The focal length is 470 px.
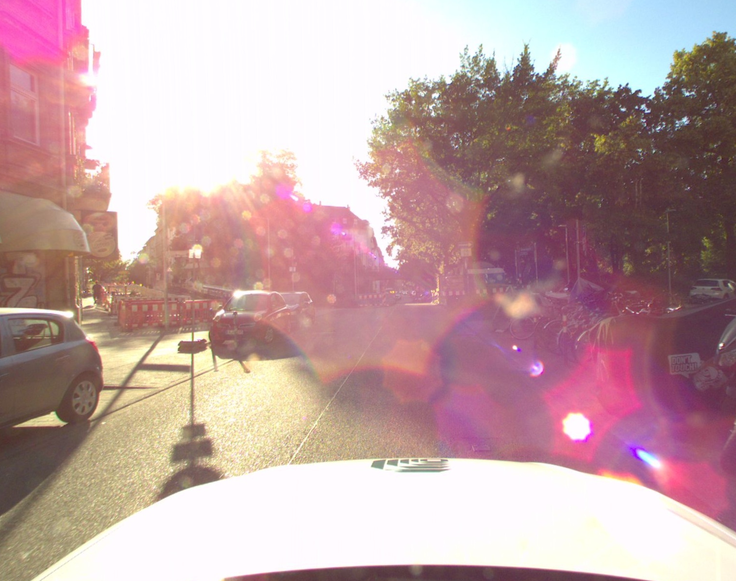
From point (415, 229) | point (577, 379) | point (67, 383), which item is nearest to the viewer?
point (67, 383)

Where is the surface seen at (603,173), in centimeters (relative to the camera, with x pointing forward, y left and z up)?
(2664, -1398, 680)

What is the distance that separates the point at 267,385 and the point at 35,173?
936 cm

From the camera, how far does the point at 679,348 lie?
507 cm

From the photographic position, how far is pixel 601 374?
5.08 meters

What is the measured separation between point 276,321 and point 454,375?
8.20 meters

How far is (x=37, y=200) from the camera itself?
11830mm

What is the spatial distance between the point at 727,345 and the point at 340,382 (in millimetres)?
5153

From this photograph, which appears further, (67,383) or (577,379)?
(577,379)

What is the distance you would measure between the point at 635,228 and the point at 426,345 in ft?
81.0

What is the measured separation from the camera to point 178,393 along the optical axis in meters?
7.82

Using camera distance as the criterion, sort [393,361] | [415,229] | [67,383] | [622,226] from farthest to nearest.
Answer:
1. [415,229]
2. [622,226]
3. [393,361]
4. [67,383]

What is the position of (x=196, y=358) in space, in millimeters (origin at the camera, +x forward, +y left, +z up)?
(11326, 3930, -1558)

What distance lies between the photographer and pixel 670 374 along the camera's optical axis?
4973 mm

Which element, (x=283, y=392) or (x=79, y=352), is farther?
(x=283, y=392)

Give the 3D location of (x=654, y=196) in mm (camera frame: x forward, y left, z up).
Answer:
(27679, -17756, 5749)

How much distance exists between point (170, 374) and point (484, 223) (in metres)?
30.9

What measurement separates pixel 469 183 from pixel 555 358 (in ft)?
51.3

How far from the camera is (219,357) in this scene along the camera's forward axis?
1152cm

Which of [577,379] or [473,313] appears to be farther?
[473,313]

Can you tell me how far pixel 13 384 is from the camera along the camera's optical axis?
531 cm

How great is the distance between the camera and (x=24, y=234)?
11.2 meters

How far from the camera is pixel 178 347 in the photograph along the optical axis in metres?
12.8
